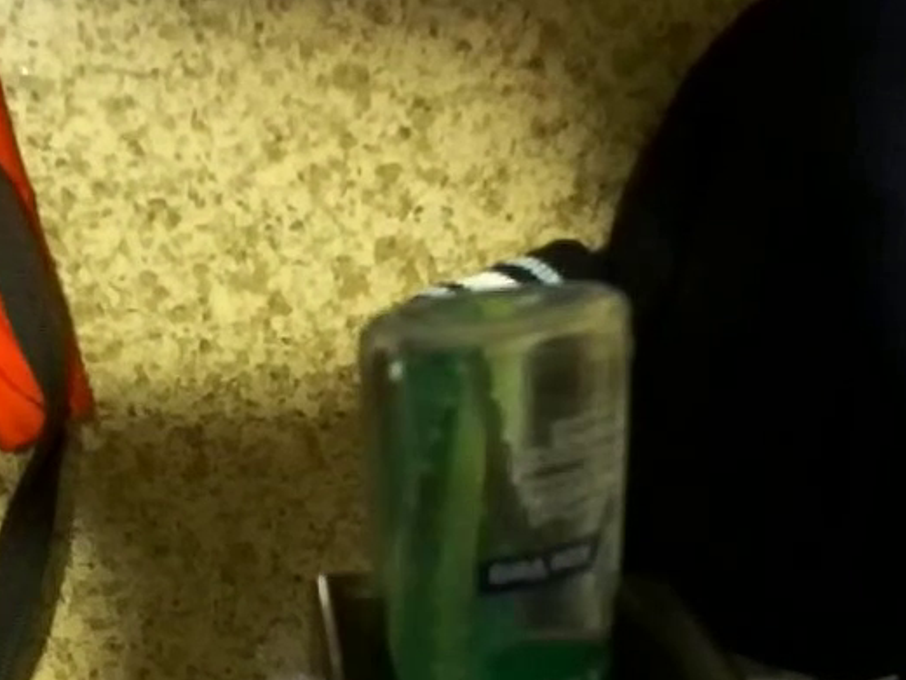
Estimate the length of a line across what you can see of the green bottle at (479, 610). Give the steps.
Actual size: about 2.7 cm
Edge pixels: (385, 610), (612, 610)
Apparent size = 612 - 385 = 227 px
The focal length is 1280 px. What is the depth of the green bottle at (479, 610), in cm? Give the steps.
Distance from the camera = focal length * actual size / apparent size = 1280 * 2.7 / 227 = 15.2 cm
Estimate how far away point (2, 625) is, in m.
0.316
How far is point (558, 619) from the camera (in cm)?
15.0
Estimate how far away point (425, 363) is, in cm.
14.1
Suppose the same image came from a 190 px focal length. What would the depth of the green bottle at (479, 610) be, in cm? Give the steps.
Distance from the camera = focal length * actual size / apparent size = 190 * 2.7 / 227 = 2.3 cm
